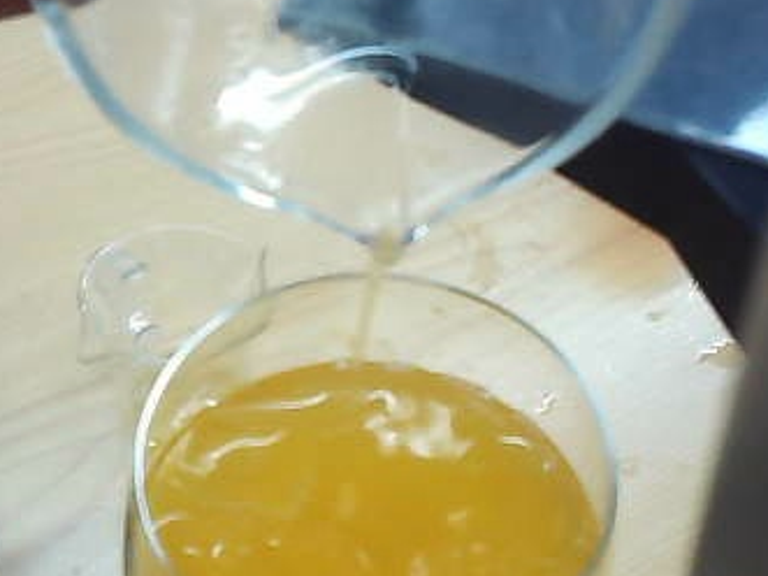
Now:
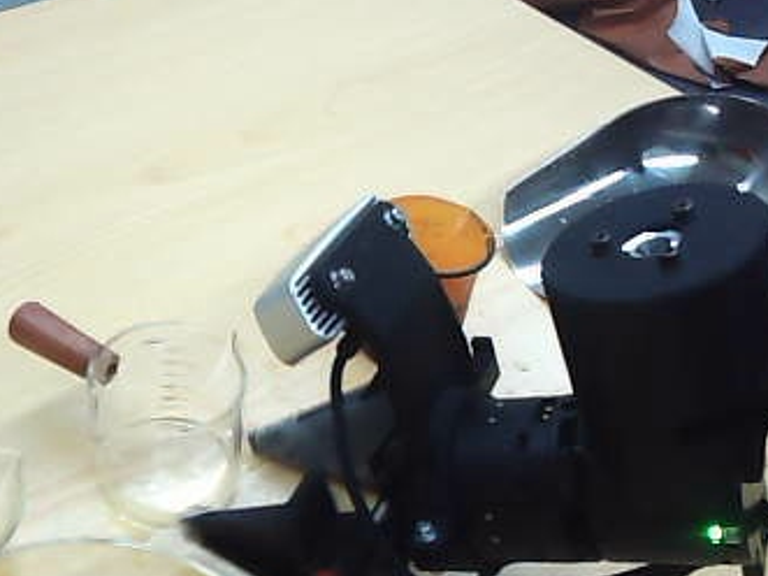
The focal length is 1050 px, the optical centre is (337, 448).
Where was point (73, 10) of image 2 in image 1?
out of view
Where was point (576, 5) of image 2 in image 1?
out of view
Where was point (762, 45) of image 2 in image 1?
out of view
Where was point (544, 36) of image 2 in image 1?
out of view
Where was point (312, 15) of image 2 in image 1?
out of view
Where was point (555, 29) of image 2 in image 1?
out of view
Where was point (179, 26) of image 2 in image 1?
out of view
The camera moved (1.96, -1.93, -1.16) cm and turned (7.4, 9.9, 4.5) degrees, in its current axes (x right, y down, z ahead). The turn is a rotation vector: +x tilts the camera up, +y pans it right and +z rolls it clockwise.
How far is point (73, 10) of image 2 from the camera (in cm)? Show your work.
Match in image 1: out of view, so can't triangulate
Depth ~ 67.5 cm
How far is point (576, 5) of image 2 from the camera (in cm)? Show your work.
Match in image 1: out of view, so can't triangulate
Depth ~ 257.6 cm
